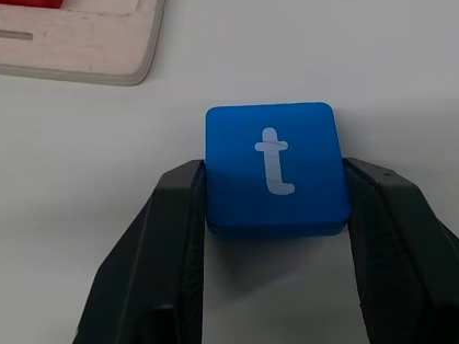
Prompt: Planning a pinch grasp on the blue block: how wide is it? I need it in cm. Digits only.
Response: 3.0

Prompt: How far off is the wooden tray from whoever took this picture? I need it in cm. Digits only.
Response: 12.6

